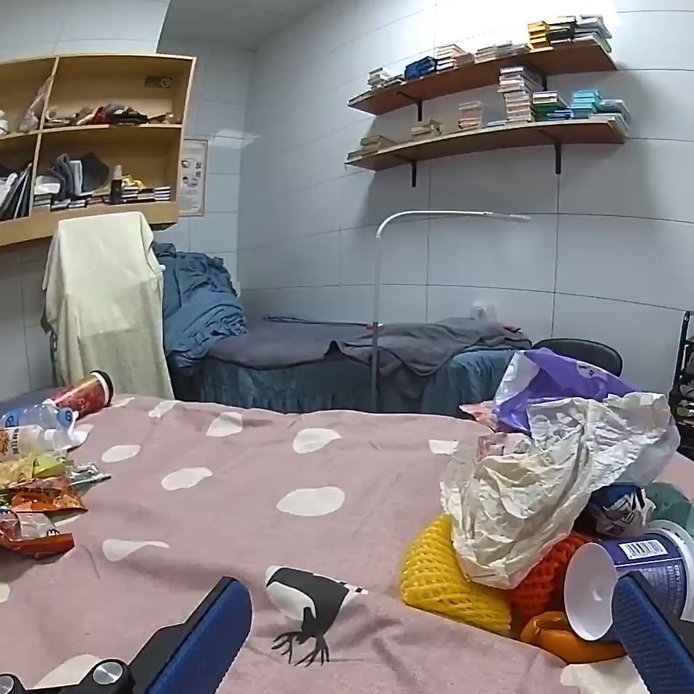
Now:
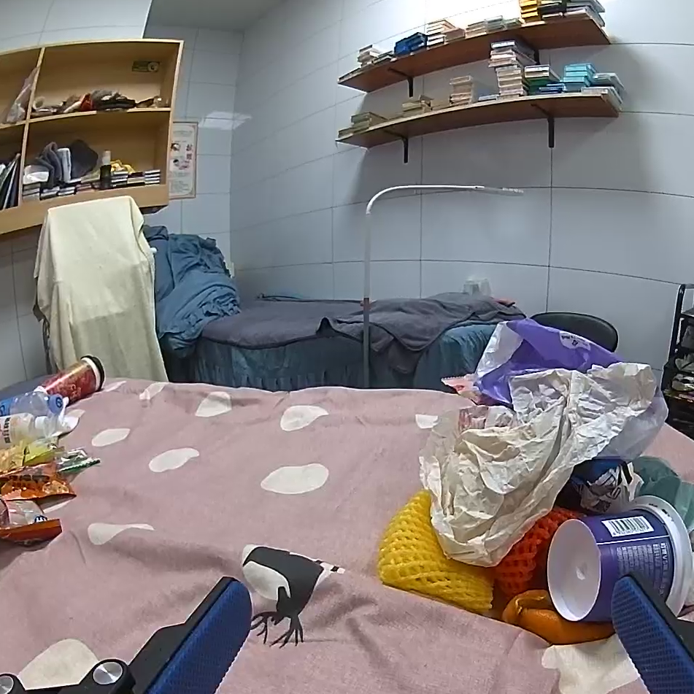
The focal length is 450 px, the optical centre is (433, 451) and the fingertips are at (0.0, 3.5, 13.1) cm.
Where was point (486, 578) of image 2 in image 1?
[504, 600]
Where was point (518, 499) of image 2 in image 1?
[537, 523]
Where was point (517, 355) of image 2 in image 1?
[533, 384]
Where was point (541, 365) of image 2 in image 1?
[558, 394]
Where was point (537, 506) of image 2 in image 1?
[555, 531]
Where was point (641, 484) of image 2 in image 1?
[653, 508]
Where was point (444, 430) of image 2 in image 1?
[464, 456]
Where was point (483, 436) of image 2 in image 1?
[503, 463]
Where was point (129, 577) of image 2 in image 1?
[147, 594]
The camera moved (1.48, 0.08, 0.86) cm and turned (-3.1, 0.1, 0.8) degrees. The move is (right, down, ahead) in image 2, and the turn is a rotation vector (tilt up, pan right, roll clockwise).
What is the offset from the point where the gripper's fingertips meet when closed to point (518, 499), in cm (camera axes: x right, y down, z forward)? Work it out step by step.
Match in image 1: (537, 523)
Lens distortion: too large to triangulate
Depth by eye ≈ 28.4 cm
Right of the camera = (x - centre x) * depth / focal length = (518 - 433) * 28.4 / 450 = 5.4 cm
Down from the camera = (y - centre y) * depth / focal length = (499 - 451) * 28.4 / 450 = 3.0 cm
Offset = (right, down, depth) - fingertips = (5.4, 3.0, 28.4) - (0.0, 3.5, 13.1) = (5.4, -0.5, 15.3) cm
Is that point where the fingertips would close? no
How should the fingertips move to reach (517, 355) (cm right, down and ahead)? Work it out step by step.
Match in image 1: (533, 384)
Lens distortion: too large to triangulate
Depth by eye ≈ 35.7 cm
Right of the camera ≈ 6.8 cm
Down from the camera ≈ -7.8 cm
Offset = (right, down, depth) - fingertips = (6.8, -7.8, 35.7) - (0.0, 3.5, 13.1) = (6.8, -11.3, 22.6) cm
Is that point where the fingertips would close? no
